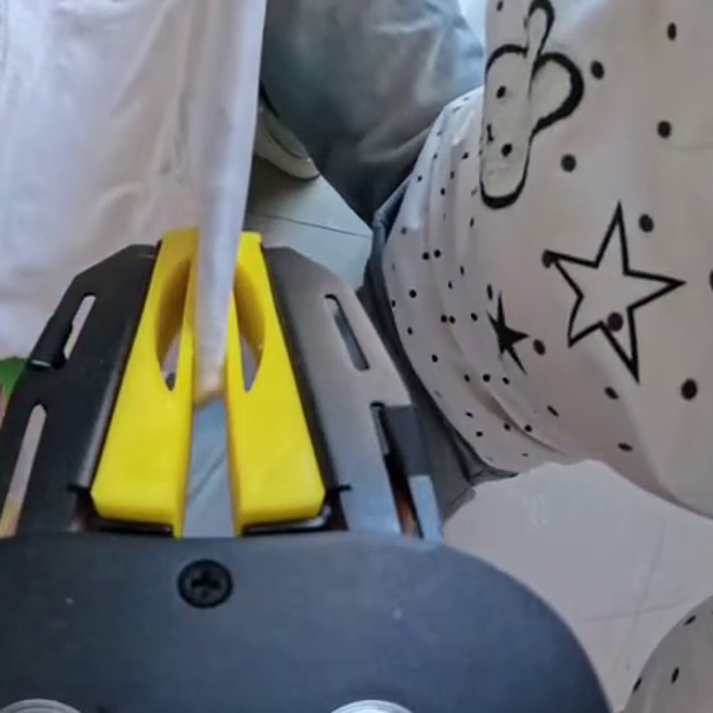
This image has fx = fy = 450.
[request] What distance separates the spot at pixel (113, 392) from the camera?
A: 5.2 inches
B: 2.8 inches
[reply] B
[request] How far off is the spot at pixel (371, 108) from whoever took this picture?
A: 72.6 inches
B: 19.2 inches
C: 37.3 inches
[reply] B
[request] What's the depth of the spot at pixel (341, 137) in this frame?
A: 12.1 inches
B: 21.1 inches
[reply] B
